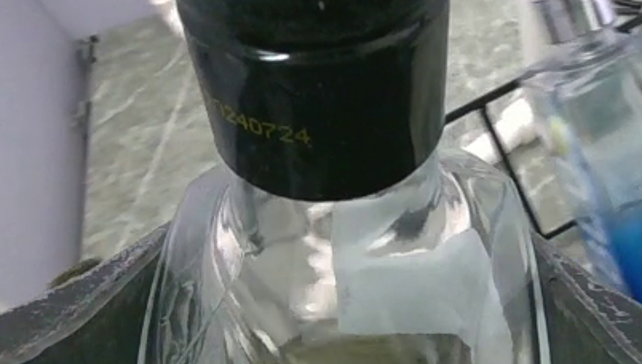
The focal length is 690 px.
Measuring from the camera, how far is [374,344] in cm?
10.3

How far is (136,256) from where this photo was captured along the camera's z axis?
4.83 inches

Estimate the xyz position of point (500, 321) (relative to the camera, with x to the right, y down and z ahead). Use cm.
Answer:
(2.9, 2.2, 10.8)

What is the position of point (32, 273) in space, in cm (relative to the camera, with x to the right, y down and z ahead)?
(-24.2, 7.7, 60.9)

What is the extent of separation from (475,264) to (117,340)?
0.06m

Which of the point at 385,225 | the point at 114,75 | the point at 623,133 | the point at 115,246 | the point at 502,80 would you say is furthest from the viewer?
the point at 114,75

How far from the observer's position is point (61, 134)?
722mm

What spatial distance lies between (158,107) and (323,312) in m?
0.63

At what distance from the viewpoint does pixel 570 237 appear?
508 millimetres

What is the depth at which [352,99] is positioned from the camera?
0.09m

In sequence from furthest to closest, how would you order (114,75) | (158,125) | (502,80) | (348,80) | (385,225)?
(114,75) > (158,125) > (502,80) > (385,225) > (348,80)

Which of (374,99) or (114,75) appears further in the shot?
(114,75)

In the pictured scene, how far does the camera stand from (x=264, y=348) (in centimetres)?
10.5

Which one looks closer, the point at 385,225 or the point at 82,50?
the point at 385,225

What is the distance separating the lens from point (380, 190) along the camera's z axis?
0.330ft

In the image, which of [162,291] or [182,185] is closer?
[162,291]

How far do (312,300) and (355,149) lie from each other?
0.03 m

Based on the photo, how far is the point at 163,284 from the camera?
0.12 meters

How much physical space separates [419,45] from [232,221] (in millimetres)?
44

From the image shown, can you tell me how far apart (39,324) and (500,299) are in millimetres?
67

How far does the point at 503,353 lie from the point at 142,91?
0.67m

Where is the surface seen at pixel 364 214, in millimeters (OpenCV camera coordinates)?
(7, 5, 104)

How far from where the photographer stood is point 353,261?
0.11 meters
